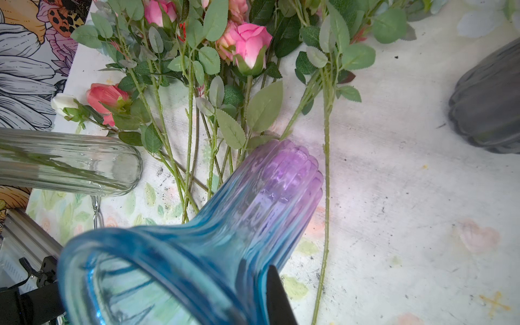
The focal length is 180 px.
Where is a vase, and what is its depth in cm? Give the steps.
Location: (89, 165)
Edge pixels: (67, 191), (72, 134)
Apparent size = √((72 - 67)² + (191 - 134)²) = 57 px
True size ≈ 8.2 cm
Depth = focal length × true size / apparent size = 180 × 8.2 / 57 = 25.9 cm
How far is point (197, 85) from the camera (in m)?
0.280
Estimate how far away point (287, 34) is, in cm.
27.8
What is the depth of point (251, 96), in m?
0.299
